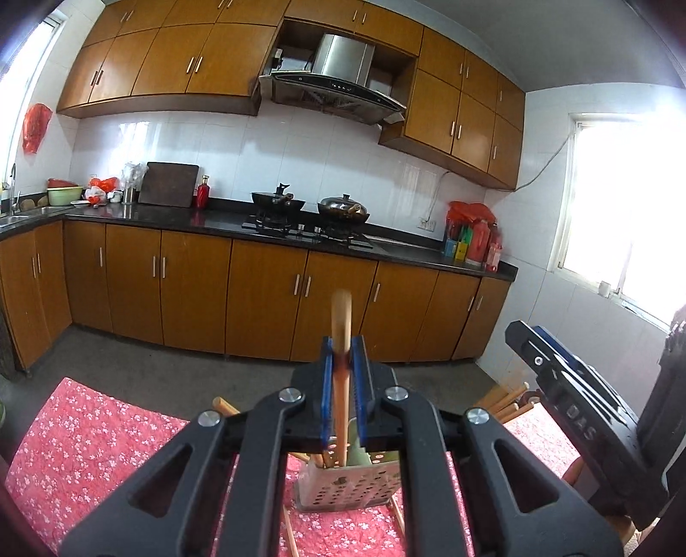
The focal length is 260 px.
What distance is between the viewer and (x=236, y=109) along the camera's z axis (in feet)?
4.27

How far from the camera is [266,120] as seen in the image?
1.47 meters

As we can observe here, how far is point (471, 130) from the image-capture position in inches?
57.71

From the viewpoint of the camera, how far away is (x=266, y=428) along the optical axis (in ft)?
0.20

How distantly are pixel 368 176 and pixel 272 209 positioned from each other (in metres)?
0.80

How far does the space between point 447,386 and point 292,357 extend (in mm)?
1047

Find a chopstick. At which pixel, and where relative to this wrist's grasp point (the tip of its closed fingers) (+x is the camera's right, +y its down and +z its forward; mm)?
(341,342), offset (0, -8, -22)

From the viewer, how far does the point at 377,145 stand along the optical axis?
67.40 inches

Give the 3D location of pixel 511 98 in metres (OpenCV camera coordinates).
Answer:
(1.398, -1.494, 1.443)

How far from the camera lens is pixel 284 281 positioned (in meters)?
1.28

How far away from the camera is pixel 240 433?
66 mm

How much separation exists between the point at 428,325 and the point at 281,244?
104.4 cm

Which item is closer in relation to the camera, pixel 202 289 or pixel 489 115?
pixel 202 289

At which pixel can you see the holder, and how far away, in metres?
(343, 492), 0.223 metres

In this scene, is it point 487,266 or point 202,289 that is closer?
point 202,289

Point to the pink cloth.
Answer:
(86, 449)

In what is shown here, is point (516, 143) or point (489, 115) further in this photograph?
point (516, 143)

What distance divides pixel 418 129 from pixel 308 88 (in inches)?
27.78

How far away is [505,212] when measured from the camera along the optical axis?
1842 millimetres

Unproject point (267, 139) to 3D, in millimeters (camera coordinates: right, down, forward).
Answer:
(-492, -926, 1521)
